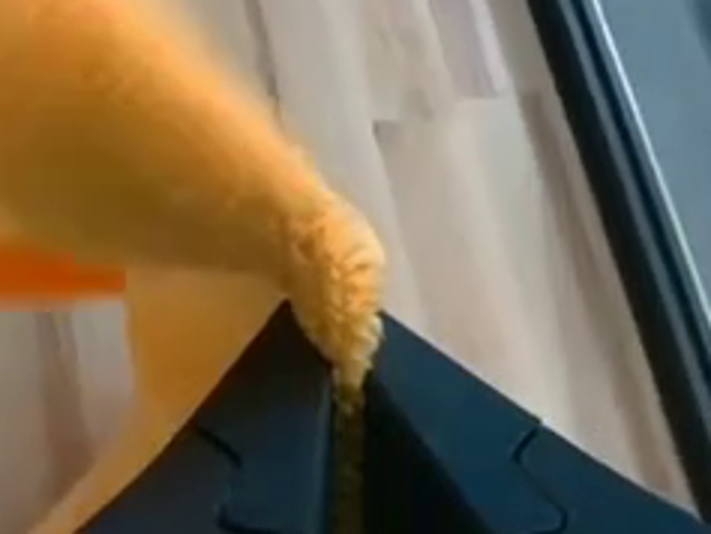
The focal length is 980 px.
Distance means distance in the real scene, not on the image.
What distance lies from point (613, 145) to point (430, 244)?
99 millimetres

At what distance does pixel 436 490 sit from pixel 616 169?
373mm

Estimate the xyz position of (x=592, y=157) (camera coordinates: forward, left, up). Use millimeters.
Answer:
(435, -102, 49)

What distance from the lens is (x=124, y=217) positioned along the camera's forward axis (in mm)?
115

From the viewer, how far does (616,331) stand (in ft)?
1.364

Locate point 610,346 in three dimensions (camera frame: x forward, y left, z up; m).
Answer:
(0.412, -0.102, -0.031)

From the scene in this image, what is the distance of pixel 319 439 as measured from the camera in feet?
0.243

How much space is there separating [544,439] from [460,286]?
317mm

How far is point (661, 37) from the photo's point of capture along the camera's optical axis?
1742mm

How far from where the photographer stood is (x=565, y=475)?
0.231 feet

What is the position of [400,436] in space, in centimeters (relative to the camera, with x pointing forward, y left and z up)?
(8.1, -0.3, -1.4)

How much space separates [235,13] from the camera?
1.280 feet

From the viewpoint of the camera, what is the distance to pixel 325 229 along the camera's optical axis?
9.7cm

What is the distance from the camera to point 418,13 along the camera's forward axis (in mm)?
429

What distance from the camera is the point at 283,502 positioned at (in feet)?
0.211
